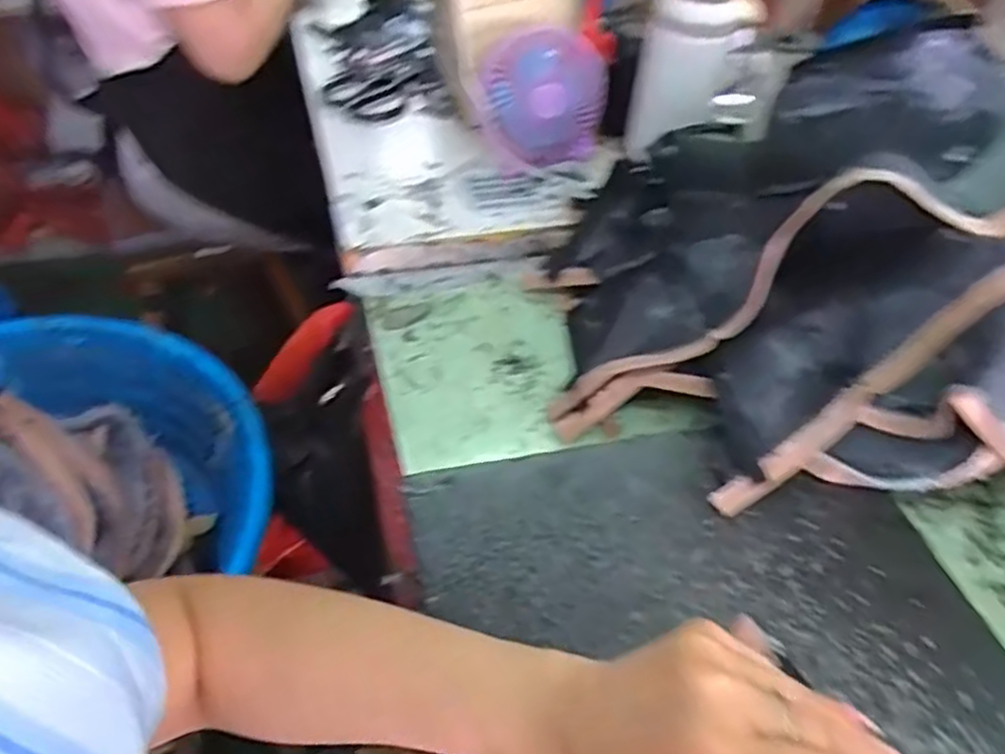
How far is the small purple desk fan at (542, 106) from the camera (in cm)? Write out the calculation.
Edges: (542, 25), (542, 169)
Real span ≈ 15.2 cm
Span in the image = 169 - 25 = 144 px
Focal length ≈ 720 px
Depth = focal length · real span / span in the image = 720 · 15.2 / 144 = 76.0 cm
